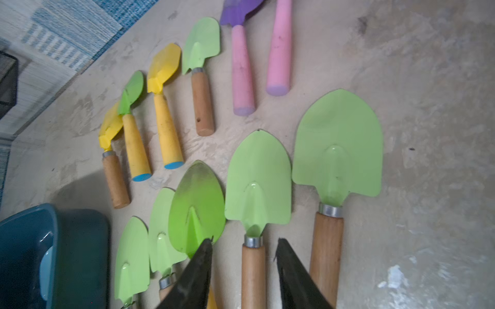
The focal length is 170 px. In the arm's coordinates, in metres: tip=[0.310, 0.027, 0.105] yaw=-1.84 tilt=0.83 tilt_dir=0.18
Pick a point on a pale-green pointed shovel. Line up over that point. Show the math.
Pale-green pointed shovel: pixel (258, 196)
Going straight down, the gripper lands at: (285, 230)
Error right in the picture ≈ -0.022 m
Error up in the picture ≈ 0.030 m
Picture right, in the arm's axes = (cos(yaw), sin(yaw)) = (cos(-1.84), sin(-1.84)) = (-0.266, -0.964)
Picture up, in the arm's axes = (-sin(yaw), cos(yaw)) = (0.964, -0.266)
Move = error right * picture right + error up * picture up = -0.022 * (-0.266, -0.964) + 0.030 * (0.964, -0.266) = (0.035, 0.013) m
Target = tip + move = (0.310, 0.027) + (0.035, 0.013) = (0.345, 0.040) m
Distance to move = sqrt(0.035^2 + 0.013^2) = 0.037 m
Already lined up (within 0.02 m)? 0.037 >= 0.02, so no
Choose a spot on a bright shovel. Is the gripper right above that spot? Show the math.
Bright shovel: pixel (201, 47)
Going straight down, the gripper lands at: (285, 230)
Error right in the picture ≈ -0.099 m
Error up in the picture ≈ 0.225 m
Picture right, in the arm's axes = (cos(yaw), sin(yaw)) = (cos(-1.84), sin(-1.84)) = (-0.266, -0.964)
Picture up, in the arm's axes = (-sin(yaw), cos(yaw)) = (0.964, -0.266)
Move = error right * picture right + error up * picture up = -0.099 * (-0.266, -0.964) + 0.225 * (0.964, -0.266) = (0.243, 0.036) m
Target = tip + move = (0.310, 0.027) + (0.243, 0.036) = (0.553, 0.063) m
Distance to move = sqrt(0.243^2 + 0.036^2) = 0.246 m
Lined up (within 0.02 m)? 0.246 >= 0.02, so no
